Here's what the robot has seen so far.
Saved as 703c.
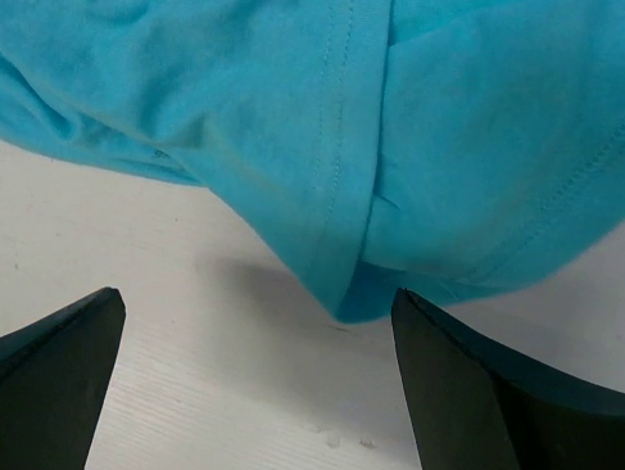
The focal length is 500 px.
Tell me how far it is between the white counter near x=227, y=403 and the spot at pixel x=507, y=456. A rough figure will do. approx. 16 cm
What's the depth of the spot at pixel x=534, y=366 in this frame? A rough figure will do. approx. 9 cm
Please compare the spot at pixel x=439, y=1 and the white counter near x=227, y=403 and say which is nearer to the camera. the spot at pixel x=439, y=1
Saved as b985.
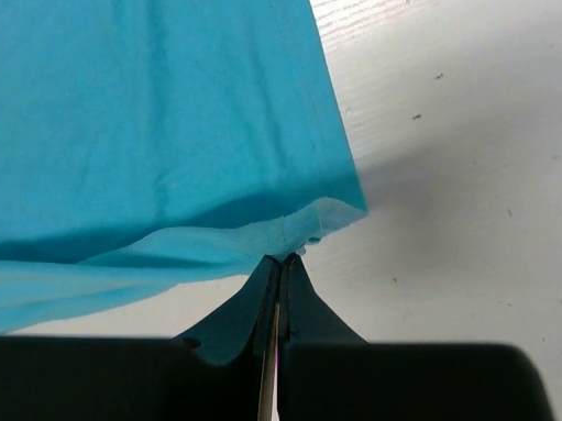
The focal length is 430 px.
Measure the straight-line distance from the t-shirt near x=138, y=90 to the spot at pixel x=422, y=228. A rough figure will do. approx. 18 cm
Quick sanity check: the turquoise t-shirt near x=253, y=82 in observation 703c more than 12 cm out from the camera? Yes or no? yes
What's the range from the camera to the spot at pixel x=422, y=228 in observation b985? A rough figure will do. approx. 24 cm
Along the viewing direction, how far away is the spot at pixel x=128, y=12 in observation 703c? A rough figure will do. approx. 16 cm
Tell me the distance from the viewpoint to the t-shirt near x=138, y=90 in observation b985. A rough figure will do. approx. 24 cm
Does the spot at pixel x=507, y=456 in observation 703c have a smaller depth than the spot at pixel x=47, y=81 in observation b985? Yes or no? yes
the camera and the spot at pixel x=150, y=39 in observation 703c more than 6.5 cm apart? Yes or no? yes
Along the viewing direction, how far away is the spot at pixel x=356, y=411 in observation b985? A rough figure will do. approx. 3 cm
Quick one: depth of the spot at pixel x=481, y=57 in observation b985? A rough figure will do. approx. 20 cm
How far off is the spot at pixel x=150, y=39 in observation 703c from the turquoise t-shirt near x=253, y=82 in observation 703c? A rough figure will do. approx. 4 cm
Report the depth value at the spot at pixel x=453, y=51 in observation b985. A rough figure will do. approx. 20 cm
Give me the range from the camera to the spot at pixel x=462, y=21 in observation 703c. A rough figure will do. approx. 13 cm
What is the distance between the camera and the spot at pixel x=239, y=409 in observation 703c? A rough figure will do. approx. 22 cm
